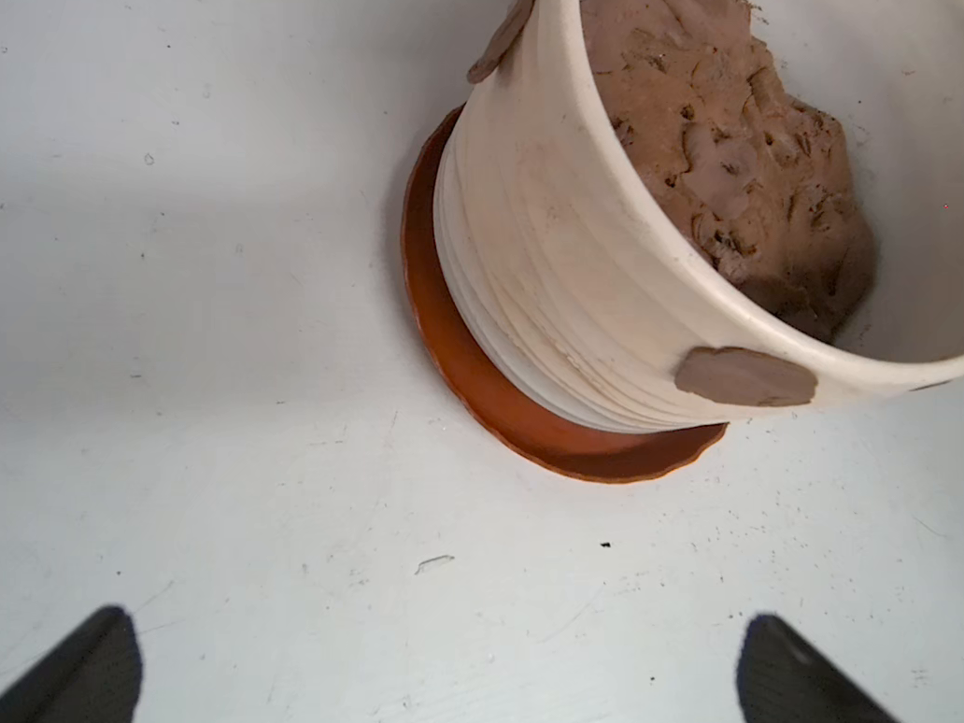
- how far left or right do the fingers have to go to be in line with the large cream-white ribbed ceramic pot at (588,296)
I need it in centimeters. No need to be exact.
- right: 5 centimeters
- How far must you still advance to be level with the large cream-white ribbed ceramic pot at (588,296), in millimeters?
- about 119 millimeters
